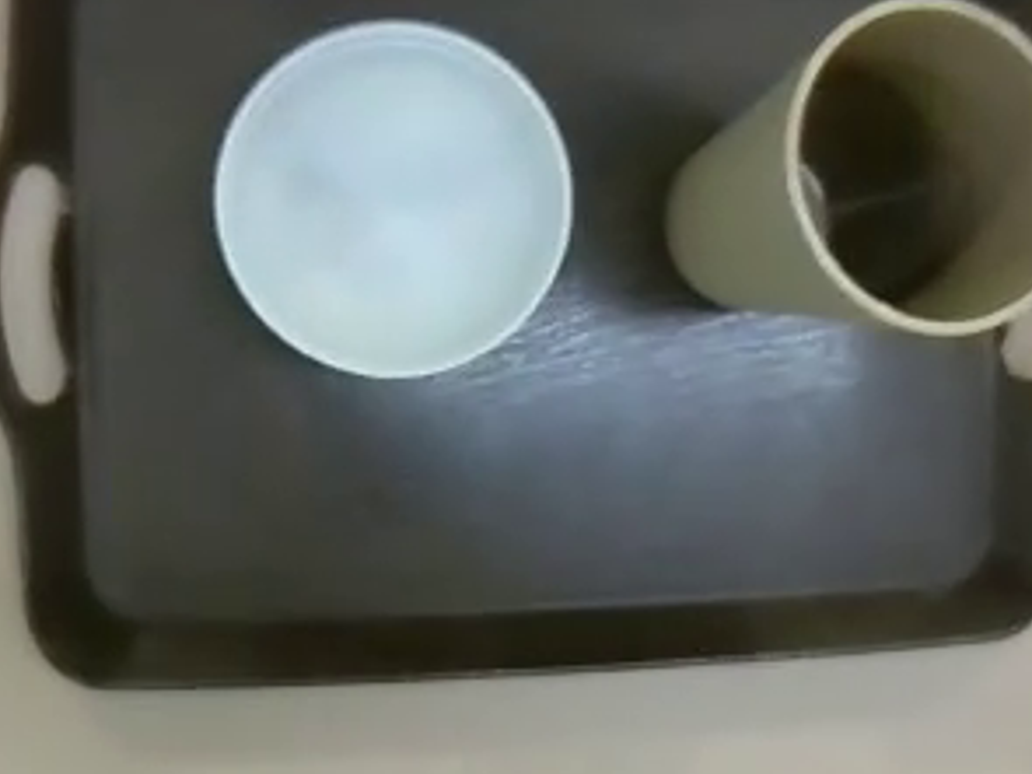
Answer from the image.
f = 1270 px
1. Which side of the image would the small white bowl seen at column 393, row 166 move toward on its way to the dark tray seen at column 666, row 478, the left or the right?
right
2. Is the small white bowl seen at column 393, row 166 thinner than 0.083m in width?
Nope.
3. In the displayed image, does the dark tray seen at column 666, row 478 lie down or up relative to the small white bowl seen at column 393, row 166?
down
